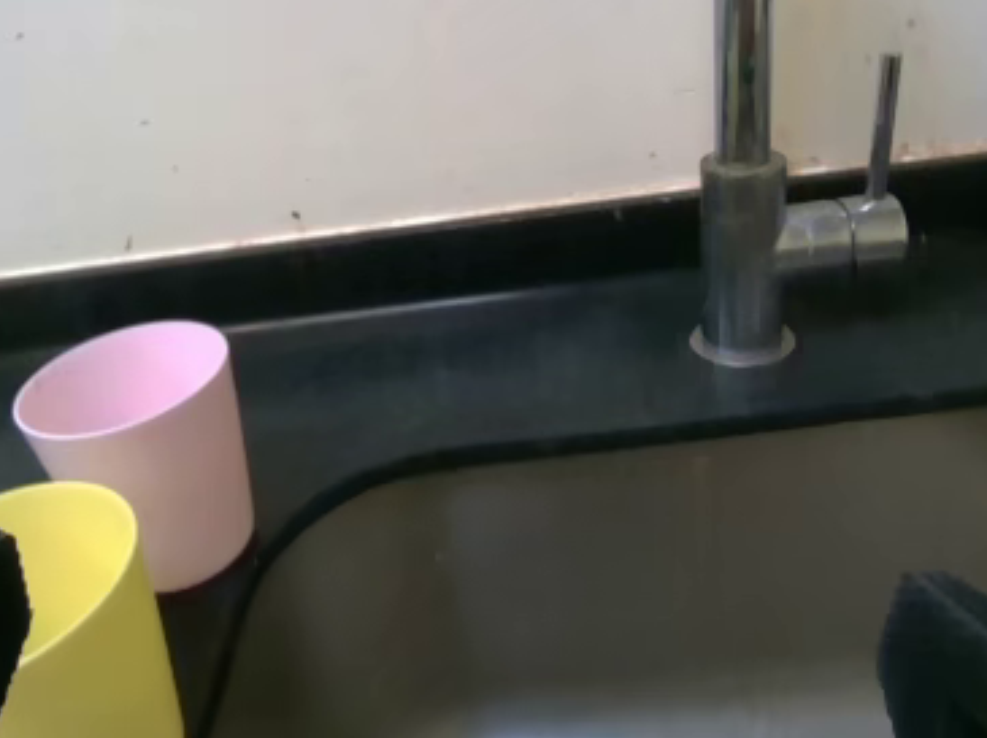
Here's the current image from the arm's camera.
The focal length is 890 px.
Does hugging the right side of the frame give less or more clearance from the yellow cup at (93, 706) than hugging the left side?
more
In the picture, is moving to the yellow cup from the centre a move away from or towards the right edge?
away from
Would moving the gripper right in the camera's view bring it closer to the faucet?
yes
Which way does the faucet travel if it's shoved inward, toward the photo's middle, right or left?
left
